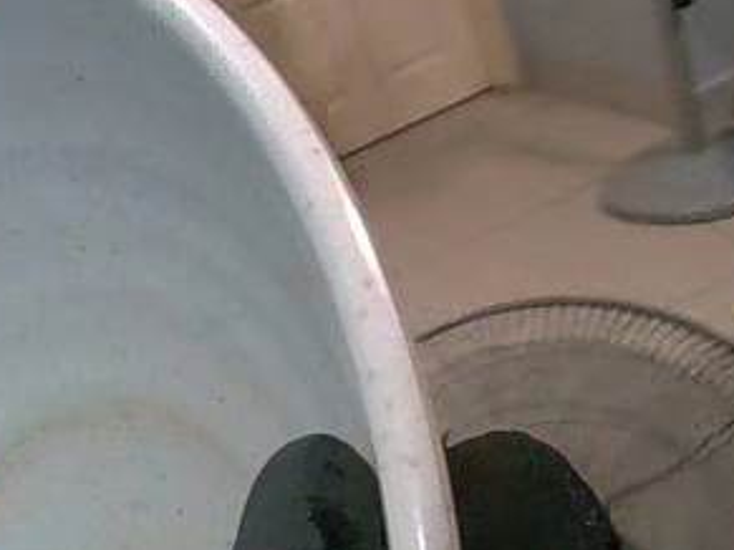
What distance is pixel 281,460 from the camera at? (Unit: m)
0.078m.
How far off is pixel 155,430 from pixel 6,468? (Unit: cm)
2.9cm.
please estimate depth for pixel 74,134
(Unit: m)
0.119m.
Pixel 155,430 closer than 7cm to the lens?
No.
